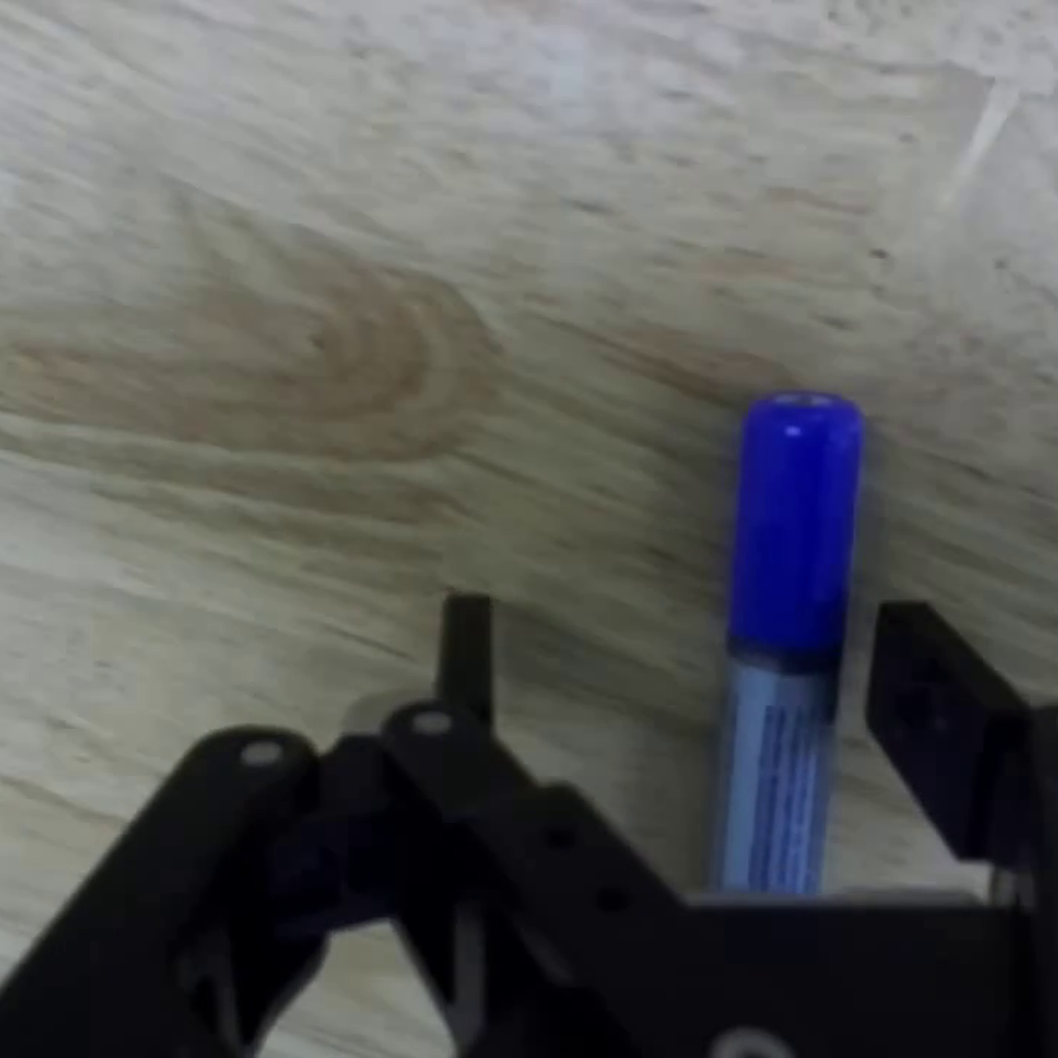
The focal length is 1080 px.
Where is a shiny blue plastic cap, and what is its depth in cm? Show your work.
Position in the image: (800, 468)
Endpoints: (784, 656), (806, 393)
Size in the image = sqrt((806 - 784)^2 + (656 - 393)^2) = 264 px
True size: about 3.9 cm
Depth = focal length * true size / size in the image = 1080 * 3.9 / 264 = 16.0 cm
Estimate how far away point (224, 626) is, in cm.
17.9
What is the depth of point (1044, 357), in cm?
16.0
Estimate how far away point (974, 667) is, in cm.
13.9
